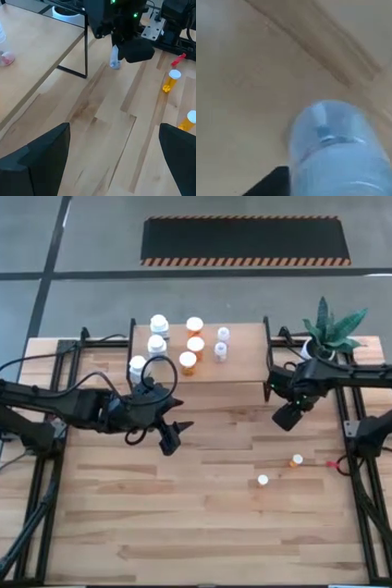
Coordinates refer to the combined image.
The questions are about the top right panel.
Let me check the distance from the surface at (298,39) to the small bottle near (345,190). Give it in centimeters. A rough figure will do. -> 7cm
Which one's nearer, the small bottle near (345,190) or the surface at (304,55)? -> the small bottle near (345,190)
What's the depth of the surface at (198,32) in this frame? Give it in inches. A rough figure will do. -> 5in
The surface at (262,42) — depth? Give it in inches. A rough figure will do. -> 5in
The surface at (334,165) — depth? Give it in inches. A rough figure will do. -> 4in
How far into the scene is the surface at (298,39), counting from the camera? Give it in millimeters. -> 139mm
